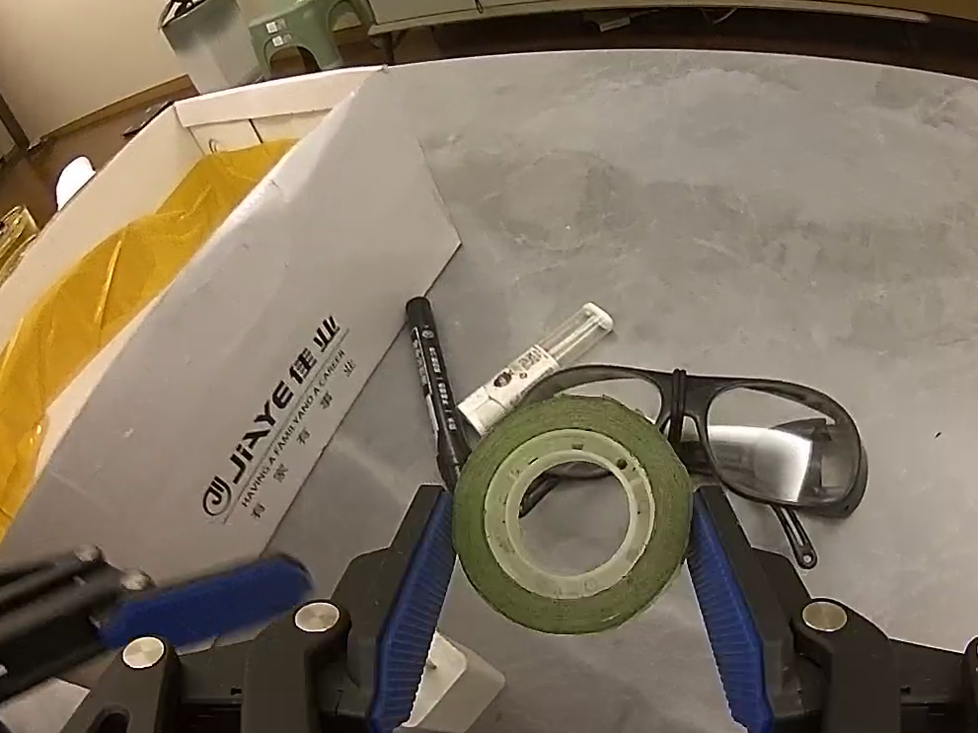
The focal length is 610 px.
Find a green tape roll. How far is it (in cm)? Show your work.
Position in the image: (566, 429)
Edges: (565, 634), (578, 396)
Apparent span = sqrt((578 - 565)**2 + (634 - 396)**2) = 238 px
Physical span ~ 4.7 cm
Distance = focal length * physical span / apparent span = 610 * 4.7 / 238 = 12.0 cm
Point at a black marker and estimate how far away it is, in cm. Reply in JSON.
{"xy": [418, 313], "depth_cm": 30.5}
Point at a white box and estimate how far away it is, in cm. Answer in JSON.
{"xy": [188, 433], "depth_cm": 19.7}
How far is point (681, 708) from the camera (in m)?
0.176
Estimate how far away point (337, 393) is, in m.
0.277
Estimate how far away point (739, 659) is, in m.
0.076
